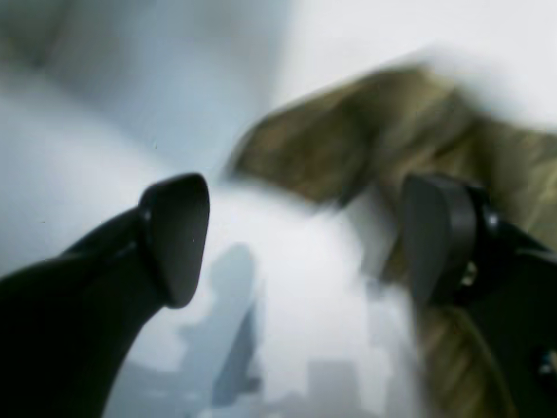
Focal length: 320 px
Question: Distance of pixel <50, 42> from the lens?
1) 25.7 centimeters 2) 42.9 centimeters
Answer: 1) 25.7 centimeters

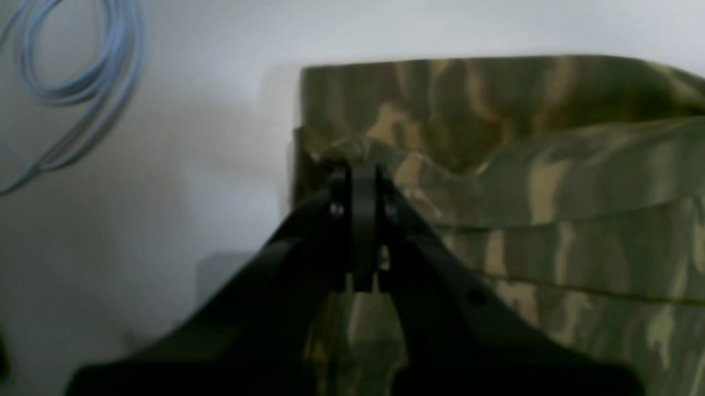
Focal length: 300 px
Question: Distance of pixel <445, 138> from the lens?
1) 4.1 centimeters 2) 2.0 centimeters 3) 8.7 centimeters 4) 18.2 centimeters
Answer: 4) 18.2 centimeters

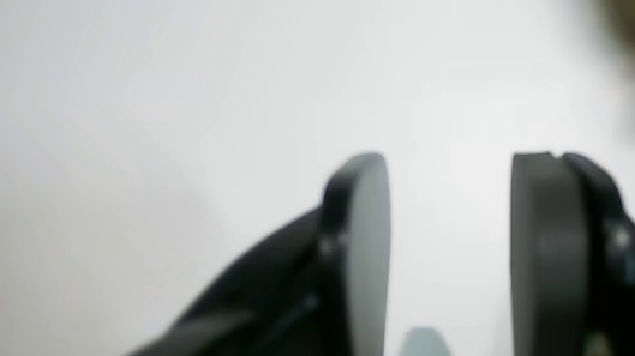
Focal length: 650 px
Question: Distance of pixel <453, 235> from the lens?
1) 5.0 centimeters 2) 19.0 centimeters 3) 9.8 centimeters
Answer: 2) 19.0 centimeters

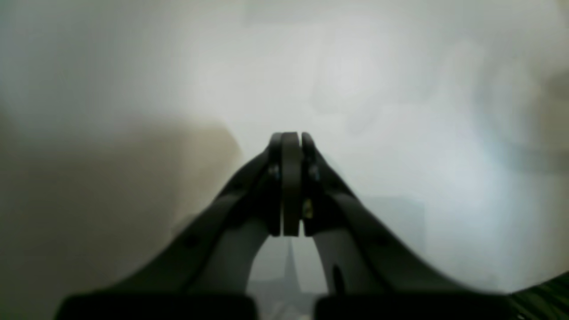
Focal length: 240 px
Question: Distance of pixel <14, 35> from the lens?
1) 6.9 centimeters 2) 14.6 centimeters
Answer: 2) 14.6 centimeters

